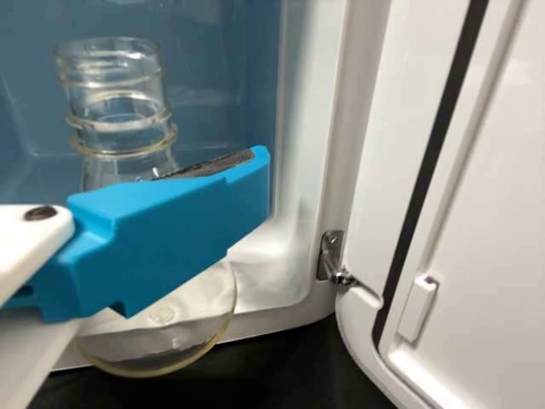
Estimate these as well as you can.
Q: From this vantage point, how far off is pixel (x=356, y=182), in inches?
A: 6.6 in.
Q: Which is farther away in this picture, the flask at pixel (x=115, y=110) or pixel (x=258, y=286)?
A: Pixel (x=258, y=286).
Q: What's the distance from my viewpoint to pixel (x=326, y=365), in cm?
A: 21.1 cm.
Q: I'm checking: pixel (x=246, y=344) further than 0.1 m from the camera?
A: Yes.
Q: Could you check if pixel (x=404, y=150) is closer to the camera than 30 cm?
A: Yes.
